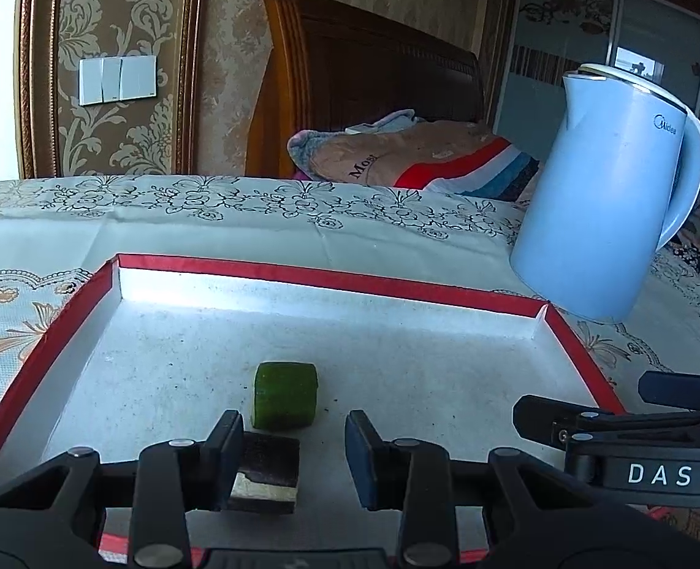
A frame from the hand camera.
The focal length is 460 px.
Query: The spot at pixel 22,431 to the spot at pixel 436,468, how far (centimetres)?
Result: 18.5
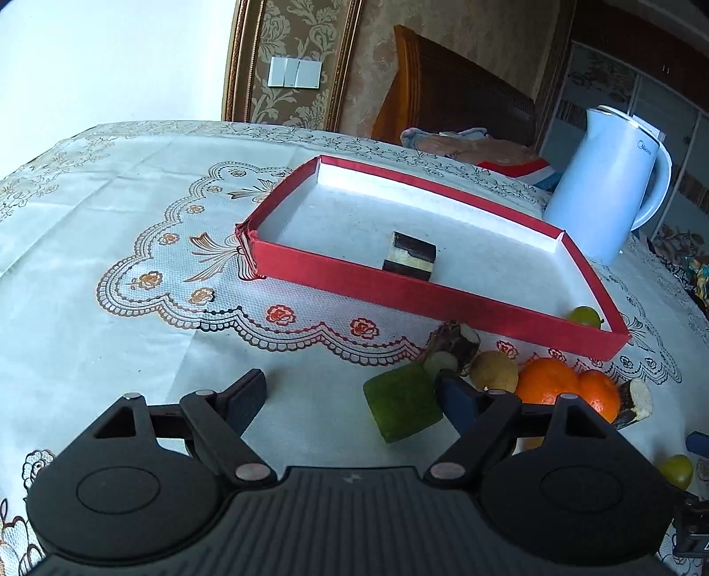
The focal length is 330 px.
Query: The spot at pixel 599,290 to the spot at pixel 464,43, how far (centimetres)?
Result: 161.9
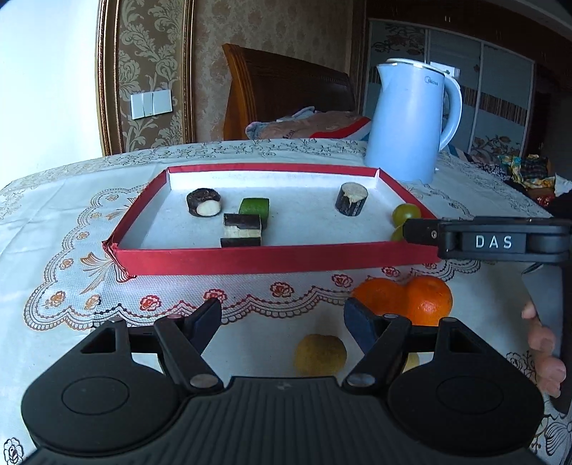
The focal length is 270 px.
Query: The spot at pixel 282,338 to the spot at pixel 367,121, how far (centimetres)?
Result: 202.9
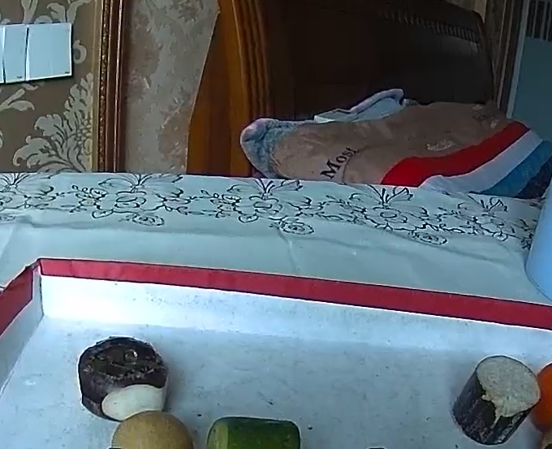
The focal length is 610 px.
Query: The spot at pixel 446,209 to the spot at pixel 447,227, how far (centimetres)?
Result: 5.8
